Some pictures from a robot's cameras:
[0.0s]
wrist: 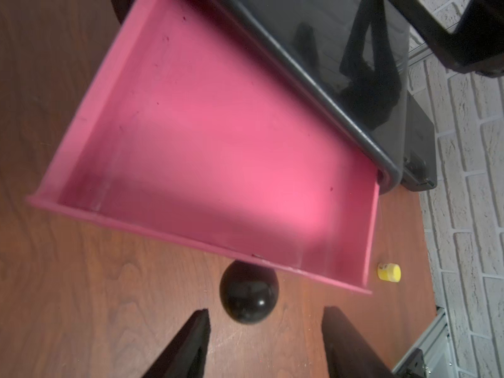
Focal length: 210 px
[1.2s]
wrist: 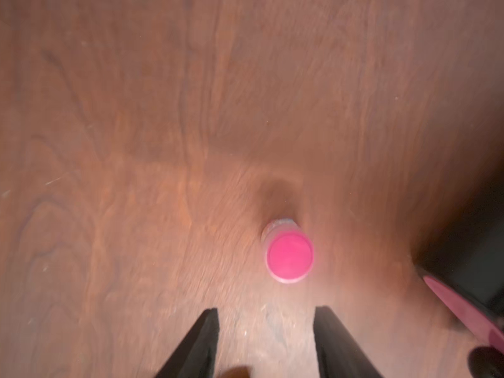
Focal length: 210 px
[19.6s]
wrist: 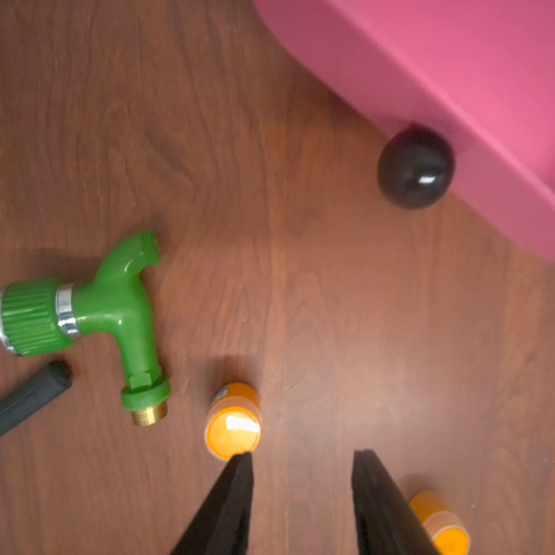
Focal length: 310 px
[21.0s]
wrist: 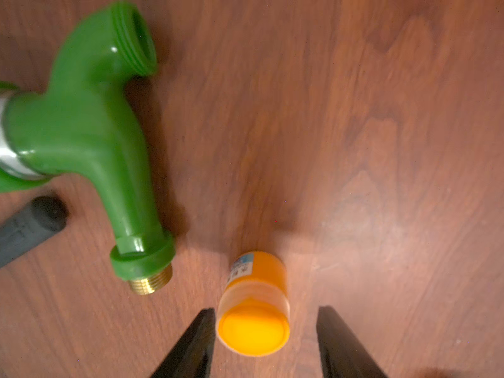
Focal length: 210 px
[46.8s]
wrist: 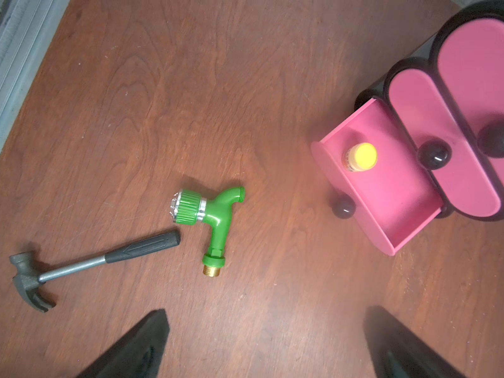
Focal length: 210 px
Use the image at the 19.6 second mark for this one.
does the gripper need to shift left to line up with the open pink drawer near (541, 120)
no
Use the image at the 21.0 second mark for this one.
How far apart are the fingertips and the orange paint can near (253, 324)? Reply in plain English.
It measures 12 millimetres.
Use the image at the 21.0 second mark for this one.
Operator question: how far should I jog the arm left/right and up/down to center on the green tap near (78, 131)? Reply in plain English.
Translate 66 millimetres left and 73 millimetres up.
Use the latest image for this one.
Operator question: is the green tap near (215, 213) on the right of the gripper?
no
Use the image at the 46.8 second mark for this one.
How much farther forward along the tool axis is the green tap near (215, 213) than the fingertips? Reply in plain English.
151 millimetres.
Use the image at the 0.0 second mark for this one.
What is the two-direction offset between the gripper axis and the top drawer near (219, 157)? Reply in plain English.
Move the gripper 27 millimetres left and 52 millimetres up.
